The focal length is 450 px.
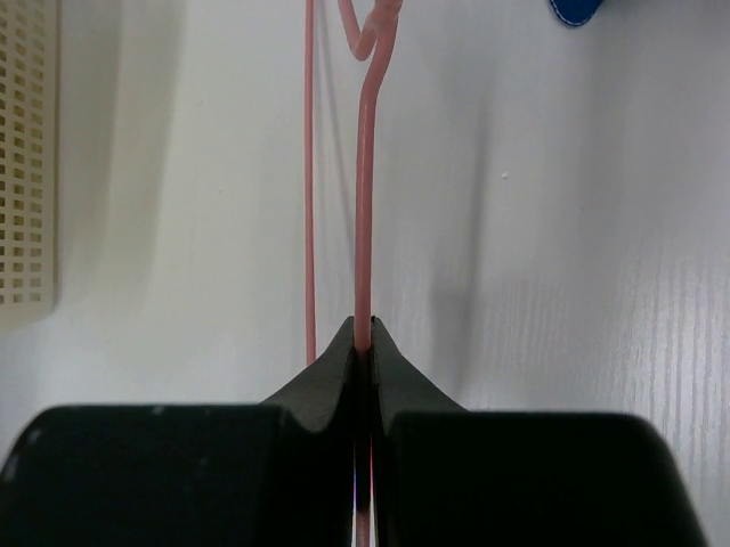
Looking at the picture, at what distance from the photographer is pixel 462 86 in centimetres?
22.1

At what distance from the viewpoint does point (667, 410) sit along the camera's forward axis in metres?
0.187

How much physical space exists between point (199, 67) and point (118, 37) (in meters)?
0.080

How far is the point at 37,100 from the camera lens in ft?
1.014

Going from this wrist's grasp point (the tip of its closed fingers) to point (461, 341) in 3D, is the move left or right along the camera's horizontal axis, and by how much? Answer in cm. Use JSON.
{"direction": "right", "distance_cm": 4.6}

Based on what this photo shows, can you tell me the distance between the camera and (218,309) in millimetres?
273

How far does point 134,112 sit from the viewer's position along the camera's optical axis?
0.991 feet

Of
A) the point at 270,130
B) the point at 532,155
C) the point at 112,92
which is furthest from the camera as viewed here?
the point at 112,92

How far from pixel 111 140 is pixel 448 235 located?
24.9 centimetres

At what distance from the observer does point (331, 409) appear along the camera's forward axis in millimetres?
78

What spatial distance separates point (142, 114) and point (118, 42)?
2.32 inches

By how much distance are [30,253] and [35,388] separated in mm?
108

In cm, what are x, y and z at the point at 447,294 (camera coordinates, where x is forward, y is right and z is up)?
(22.2, 3.9, -0.9)

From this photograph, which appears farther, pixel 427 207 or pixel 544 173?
pixel 427 207

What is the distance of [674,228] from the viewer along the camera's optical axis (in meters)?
0.187

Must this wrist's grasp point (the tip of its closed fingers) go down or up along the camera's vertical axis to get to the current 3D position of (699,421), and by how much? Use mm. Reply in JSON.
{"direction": "down", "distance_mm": 43}

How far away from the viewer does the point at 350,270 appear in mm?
241

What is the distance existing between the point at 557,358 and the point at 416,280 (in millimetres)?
75

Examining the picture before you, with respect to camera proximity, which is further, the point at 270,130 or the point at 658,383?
the point at 270,130

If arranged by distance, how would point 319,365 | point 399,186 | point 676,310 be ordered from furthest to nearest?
point 399,186 > point 676,310 > point 319,365

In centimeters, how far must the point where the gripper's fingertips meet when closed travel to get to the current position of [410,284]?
8.4

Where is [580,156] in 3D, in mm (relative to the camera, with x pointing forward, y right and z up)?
(200, 95, 54)

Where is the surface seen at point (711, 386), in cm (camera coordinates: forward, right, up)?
(18.1, 14.0, -4.5)

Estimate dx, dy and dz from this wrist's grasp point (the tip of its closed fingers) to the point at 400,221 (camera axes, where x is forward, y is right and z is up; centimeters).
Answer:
(8.2, 1.7, 4.5)

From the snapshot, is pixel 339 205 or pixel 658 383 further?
pixel 339 205

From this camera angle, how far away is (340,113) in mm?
245

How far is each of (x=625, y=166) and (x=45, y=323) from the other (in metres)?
0.393
